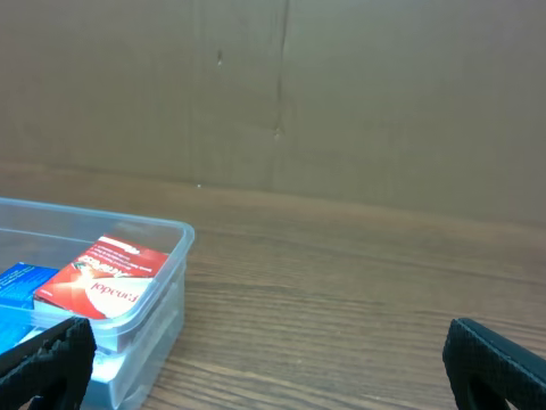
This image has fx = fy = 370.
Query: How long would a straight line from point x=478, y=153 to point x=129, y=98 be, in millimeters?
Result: 575mm
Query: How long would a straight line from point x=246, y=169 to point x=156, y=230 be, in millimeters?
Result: 333mm
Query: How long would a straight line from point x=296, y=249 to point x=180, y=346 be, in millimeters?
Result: 204mm
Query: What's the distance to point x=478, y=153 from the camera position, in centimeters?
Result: 57.0cm
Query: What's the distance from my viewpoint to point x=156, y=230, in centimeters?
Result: 32.7cm
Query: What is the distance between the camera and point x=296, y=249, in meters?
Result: 0.484m
